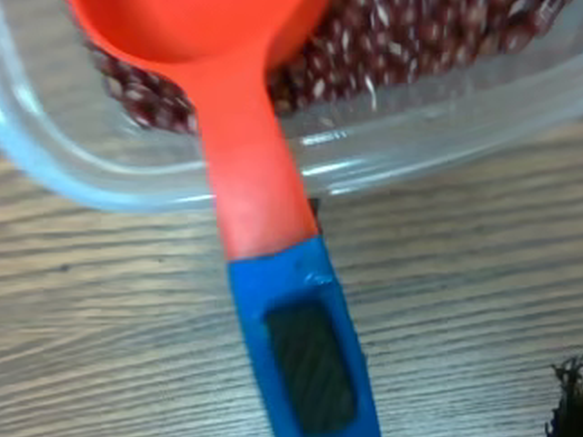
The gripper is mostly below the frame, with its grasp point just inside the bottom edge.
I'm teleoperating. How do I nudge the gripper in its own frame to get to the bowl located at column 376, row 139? To get to the bowl: 2.2 cm right, 3.2 cm up and 4.6 cm forward.
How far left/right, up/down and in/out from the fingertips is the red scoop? Travel 1.9 cm left, 5.4 cm up and 9.3 cm forward.
